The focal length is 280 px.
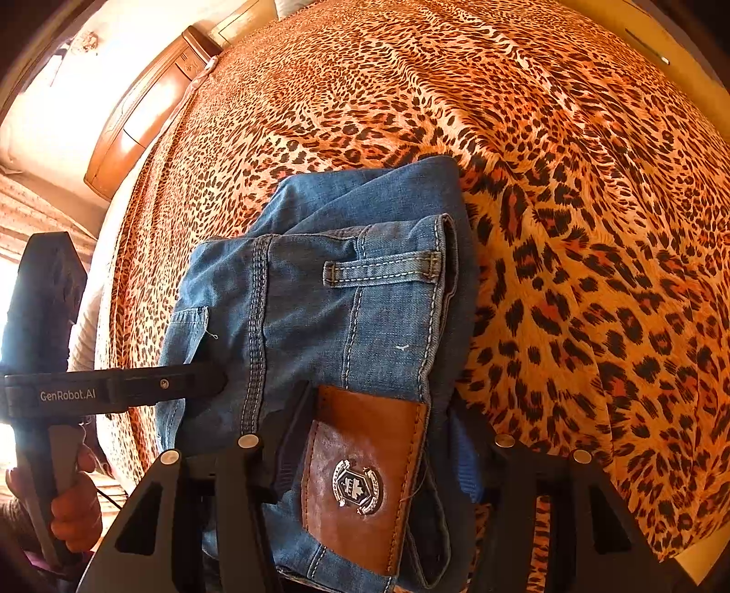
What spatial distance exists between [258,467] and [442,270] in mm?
97

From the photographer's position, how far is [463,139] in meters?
0.16

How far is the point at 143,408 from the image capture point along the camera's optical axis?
0.27 m

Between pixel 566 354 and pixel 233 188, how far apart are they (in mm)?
337

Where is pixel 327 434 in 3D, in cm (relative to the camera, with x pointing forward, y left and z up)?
(10.9, 1.9, -5.0)

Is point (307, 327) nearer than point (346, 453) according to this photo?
No

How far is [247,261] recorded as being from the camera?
0.15 m

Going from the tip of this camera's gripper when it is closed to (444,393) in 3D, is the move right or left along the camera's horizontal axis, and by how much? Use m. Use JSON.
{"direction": "right", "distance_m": 0.027}

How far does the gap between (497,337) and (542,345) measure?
25 mm

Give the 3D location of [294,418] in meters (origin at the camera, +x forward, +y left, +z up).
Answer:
(0.089, 0.027, -0.036)

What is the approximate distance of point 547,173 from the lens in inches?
5.53

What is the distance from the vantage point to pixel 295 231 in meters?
0.17

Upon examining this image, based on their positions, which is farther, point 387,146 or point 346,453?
point 387,146

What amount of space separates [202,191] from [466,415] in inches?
15.69

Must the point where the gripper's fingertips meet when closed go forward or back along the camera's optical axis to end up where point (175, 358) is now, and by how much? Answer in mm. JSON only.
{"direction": "forward", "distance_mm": 26}

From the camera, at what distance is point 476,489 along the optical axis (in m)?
0.06

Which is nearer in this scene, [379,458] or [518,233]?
[379,458]

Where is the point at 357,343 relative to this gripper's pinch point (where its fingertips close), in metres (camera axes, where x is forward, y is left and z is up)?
(-0.008, 0.008, 0.024)

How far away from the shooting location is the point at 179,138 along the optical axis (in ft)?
1.50

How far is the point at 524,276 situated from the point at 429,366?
79 mm

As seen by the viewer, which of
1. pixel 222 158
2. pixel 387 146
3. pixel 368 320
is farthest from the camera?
pixel 222 158

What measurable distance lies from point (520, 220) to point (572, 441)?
12.4 centimetres

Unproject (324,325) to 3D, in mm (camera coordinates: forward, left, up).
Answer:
(131, 23, -6)

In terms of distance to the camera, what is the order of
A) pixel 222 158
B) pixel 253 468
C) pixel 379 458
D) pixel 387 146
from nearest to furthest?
pixel 253 468, pixel 379 458, pixel 387 146, pixel 222 158

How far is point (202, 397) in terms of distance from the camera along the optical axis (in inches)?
5.37

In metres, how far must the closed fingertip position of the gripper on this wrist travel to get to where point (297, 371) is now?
0.04

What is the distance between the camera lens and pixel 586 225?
124 millimetres
